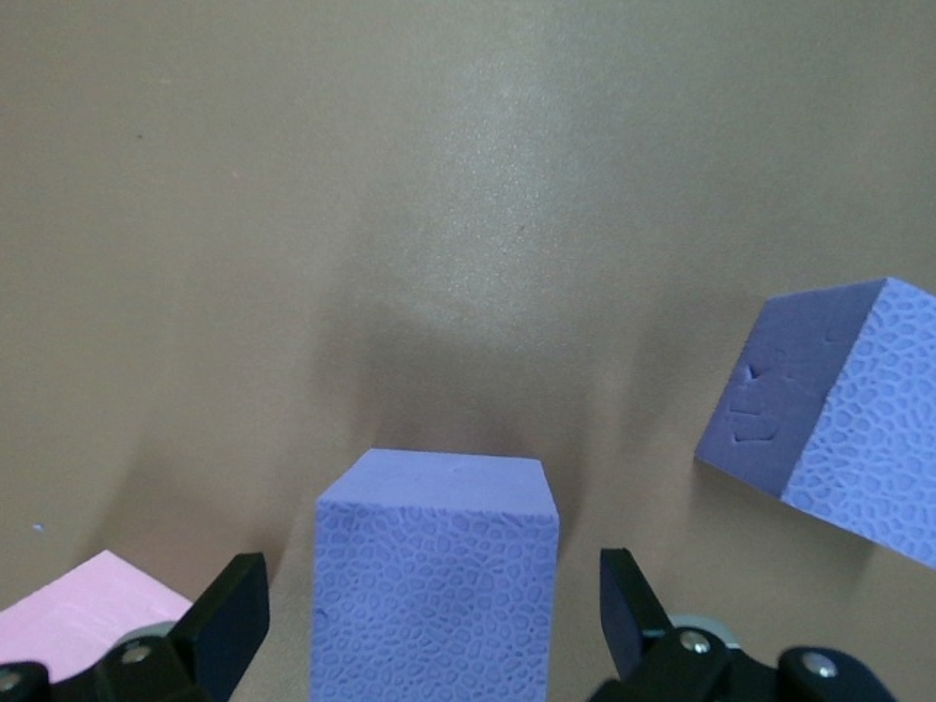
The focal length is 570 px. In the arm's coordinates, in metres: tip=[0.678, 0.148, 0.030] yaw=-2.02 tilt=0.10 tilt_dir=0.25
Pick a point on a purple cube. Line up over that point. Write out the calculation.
Purple cube: pixel (436, 571)
Spot straight below the gripper: (434, 559)
Error right in the picture ≈ 0.005 m
Error up in the picture ≈ 0.007 m (measured in the arm's xy plane; from this camera angle, the point appears below the landing spot)
Picture right, in the arm's axes = (cos(yaw), sin(yaw)) = (cos(-2.02), sin(-2.02)) = (-0.434, -0.901)
Picture up, in the arm's axes = (-sin(yaw), cos(yaw)) = (0.901, -0.434)
Move = error right × picture right + error up × picture up = 0.005 × (-0.434, -0.901) + 0.007 × (0.901, -0.434) = (0.004, -0.008) m
New position = tip + move = (0.678, 0.148) + (0.004, -0.008) = (0.682, 0.140) m
Length of the move = √(0.004² + (-0.008)²) = 0.009 m
Lined up before the move (within 0.02 m)? 0.009 < 0.02, so yes
